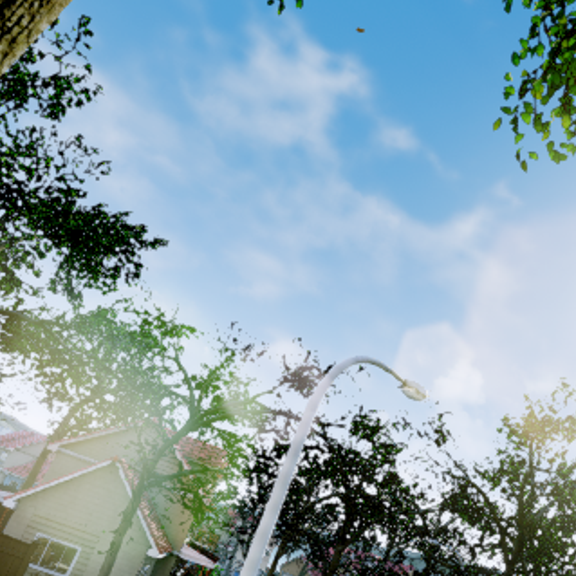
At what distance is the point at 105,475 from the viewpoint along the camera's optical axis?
88.5ft

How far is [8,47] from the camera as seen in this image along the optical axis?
523 centimetres

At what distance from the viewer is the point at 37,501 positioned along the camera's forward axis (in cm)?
2634

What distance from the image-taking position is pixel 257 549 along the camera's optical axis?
7489mm

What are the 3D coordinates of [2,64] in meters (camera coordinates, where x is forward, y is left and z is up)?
(5.25, 2.17, 1.67)

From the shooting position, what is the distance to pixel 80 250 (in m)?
38.6

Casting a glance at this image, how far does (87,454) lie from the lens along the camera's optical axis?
3208 cm

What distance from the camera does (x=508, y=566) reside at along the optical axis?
26.0 meters

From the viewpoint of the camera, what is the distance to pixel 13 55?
5.34 meters

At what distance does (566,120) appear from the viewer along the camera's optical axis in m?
11.4
